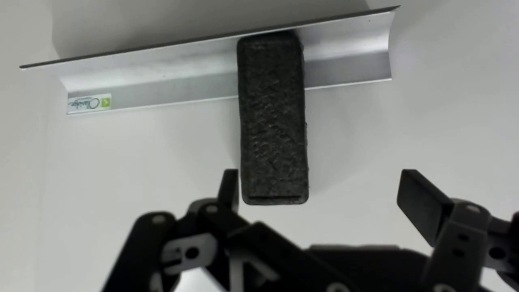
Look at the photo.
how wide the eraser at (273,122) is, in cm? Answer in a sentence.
To fit around the eraser at (273,122), the fingers should spread 5cm.
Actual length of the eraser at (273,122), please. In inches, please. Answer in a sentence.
The overall length of the eraser at (273,122) works out to 5in.
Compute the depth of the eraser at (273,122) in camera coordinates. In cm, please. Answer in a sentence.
Seen from the camera, the eraser at (273,122) lies at a depth of 22cm.
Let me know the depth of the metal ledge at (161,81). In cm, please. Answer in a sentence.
In this image, the depth of the metal ledge at (161,81) is roughly 29cm.
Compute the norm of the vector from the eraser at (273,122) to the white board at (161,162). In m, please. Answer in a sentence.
Measured point to point, the eraser at (273,122) and the white board at (161,162) are 0.13m apart.
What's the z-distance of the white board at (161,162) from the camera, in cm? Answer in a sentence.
From the lens, the white board at (161,162) is about 28cm away.
